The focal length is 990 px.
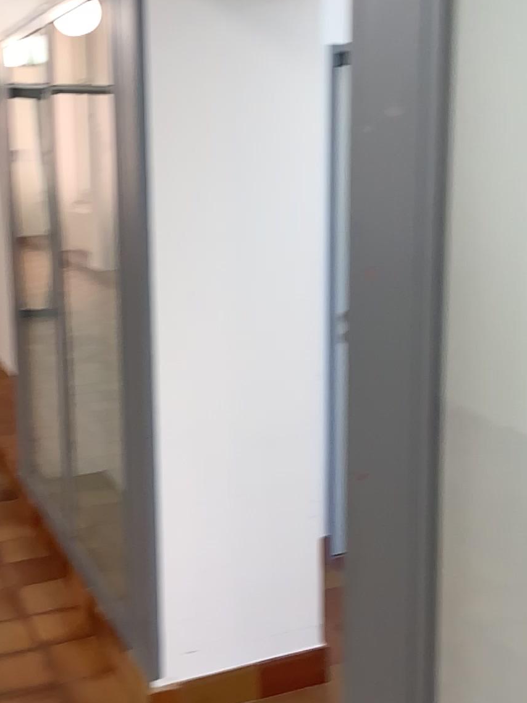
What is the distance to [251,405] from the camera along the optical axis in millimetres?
2894

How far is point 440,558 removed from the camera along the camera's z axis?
68.1 inches

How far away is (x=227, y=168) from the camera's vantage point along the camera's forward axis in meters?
2.74

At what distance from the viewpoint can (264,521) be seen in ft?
9.84

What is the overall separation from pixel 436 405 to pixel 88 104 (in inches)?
118

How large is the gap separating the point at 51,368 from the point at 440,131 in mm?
3077

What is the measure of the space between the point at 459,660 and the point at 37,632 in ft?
6.74

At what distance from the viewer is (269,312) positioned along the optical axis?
2.85 m

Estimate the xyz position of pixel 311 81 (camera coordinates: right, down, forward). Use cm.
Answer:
(13, -77, 278)

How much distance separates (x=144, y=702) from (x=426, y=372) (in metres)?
1.88

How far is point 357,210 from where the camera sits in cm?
155

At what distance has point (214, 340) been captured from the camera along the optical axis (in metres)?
2.82

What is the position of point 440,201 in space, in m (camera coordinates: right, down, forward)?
(0.28, -0.23, 1.54)

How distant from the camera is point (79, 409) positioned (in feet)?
12.7

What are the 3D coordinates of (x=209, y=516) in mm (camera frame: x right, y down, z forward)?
(-160, 486, 2914)

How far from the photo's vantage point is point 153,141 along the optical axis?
264cm
